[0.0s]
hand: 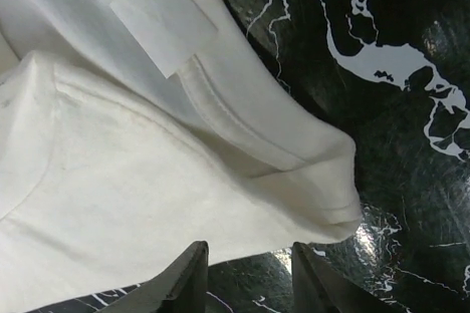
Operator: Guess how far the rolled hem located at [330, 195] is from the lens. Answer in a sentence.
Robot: The distance from the camera to the rolled hem located at [330, 195] is 6.3 inches.
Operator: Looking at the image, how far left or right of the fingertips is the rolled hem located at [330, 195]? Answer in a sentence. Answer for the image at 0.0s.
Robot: Taken left-right from the claw, the rolled hem located at [330, 195] is located 1.3 inches to the right.
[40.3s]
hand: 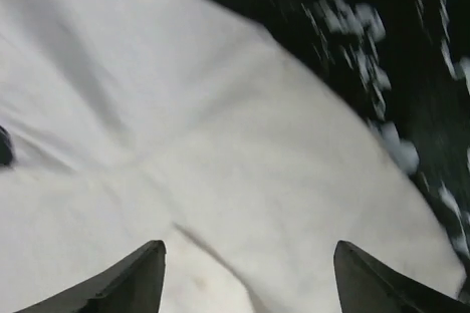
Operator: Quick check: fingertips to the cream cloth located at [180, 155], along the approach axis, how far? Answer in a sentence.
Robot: The forward distance from the fingertips along the gripper's pointing direction to the cream cloth located at [180, 155] is 4.7 inches.
